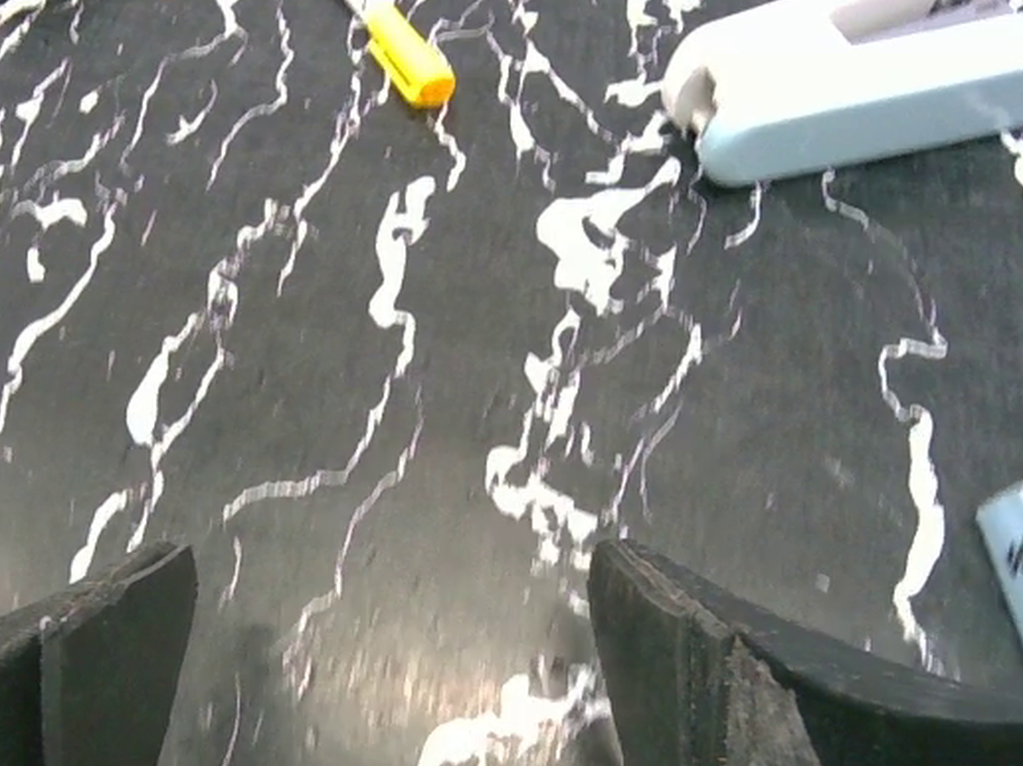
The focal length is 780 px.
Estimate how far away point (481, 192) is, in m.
0.234
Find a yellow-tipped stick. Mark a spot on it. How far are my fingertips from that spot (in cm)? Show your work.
Where the fingertips would meet: pixel (366, 544), depth ≈ 14.9 cm
Yellow-tipped stick: pixel (404, 56), depth ≈ 24.6 cm
Forward = object depth - fingertip depth = 24.6 - 14.9 = 9.7 cm
Right of the fingertips ≈ 0.7 cm
Down from the fingertips ≈ -14.4 cm
Distance = √(forward² + right² + down²) = √(9.7² + 0.7² + (-14.4)²) = 17.4 cm
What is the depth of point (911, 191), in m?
0.223
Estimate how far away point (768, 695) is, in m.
0.082
